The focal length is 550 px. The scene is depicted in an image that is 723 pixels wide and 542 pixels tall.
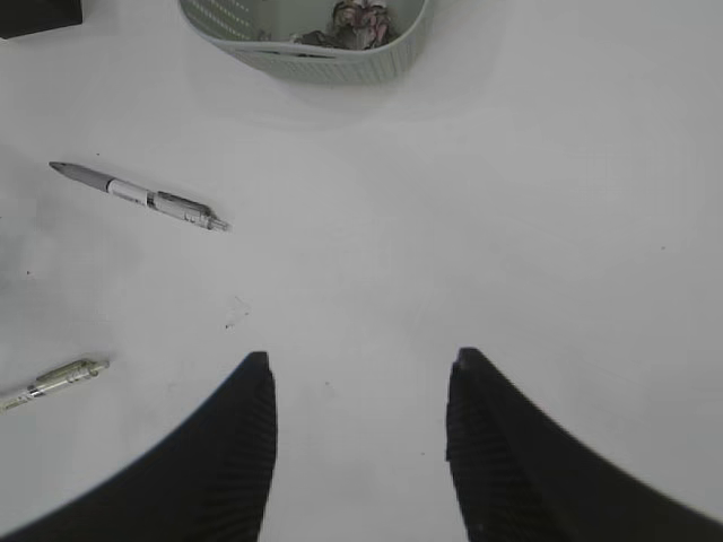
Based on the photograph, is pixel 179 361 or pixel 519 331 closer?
pixel 519 331

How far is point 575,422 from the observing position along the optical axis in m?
0.367

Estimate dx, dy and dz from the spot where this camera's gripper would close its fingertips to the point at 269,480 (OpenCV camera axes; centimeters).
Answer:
(-1.8, 2.1, -0.9)

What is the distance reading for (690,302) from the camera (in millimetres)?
359

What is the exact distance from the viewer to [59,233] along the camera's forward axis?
435 mm

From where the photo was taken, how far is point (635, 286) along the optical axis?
36.5cm

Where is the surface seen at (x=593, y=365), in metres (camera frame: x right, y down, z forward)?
(0.151, 0.076, 0.367)

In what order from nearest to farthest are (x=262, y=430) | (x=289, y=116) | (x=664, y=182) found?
(x=262, y=430) < (x=664, y=182) < (x=289, y=116)

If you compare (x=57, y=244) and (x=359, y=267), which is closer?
(x=359, y=267)

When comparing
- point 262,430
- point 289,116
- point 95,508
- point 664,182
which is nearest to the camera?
point 95,508

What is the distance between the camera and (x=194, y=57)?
42.4cm

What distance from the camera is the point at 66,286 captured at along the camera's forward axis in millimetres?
432

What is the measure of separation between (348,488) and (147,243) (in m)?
0.233

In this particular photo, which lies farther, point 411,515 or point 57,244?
point 57,244

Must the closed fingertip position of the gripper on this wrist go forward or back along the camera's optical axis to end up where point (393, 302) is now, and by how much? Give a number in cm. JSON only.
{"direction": "forward", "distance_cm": 26.9}

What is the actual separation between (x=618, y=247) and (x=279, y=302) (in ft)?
0.771

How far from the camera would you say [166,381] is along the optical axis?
41.6cm

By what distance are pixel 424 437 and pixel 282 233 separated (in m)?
0.175

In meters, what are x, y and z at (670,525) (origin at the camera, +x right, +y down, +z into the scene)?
(0.033, 0.030, 0.061)

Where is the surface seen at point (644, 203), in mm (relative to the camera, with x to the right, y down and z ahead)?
(184, -30, 366)

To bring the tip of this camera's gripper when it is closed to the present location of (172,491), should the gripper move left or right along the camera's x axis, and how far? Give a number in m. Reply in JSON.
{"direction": "left", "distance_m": 0.023}

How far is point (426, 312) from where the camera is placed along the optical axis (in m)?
0.386

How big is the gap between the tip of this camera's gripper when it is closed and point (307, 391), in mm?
289

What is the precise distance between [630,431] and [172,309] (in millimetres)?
329

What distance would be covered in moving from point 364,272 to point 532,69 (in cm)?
18.1

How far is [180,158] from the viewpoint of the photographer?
1.383ft

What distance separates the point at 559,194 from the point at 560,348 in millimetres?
103
